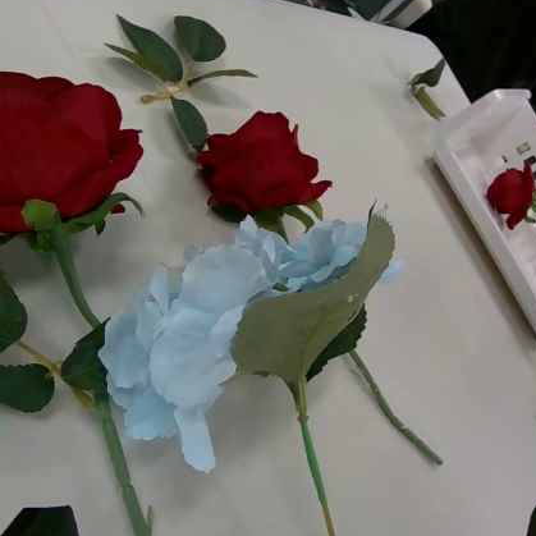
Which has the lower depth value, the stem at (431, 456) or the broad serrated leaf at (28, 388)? The broad serrated leaf.
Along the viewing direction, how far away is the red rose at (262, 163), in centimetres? ~31.9 cm.
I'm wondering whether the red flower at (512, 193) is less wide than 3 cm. Nope.
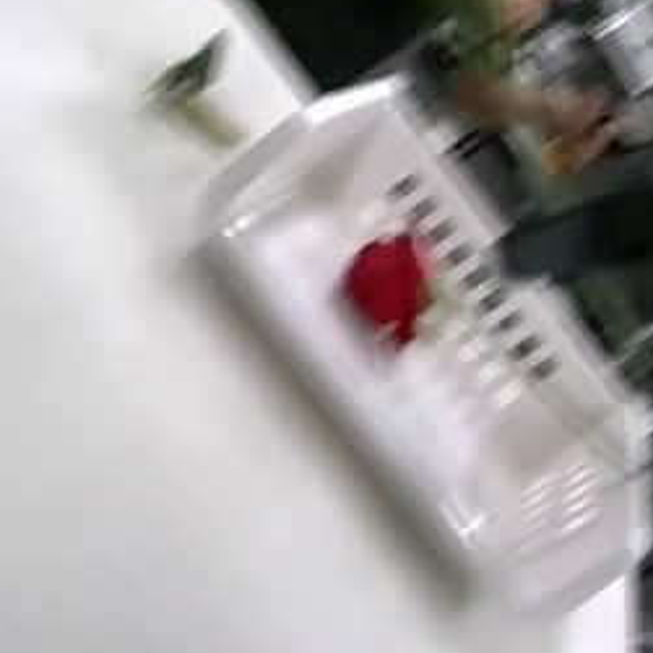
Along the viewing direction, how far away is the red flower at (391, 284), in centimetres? ~75.5 cm.
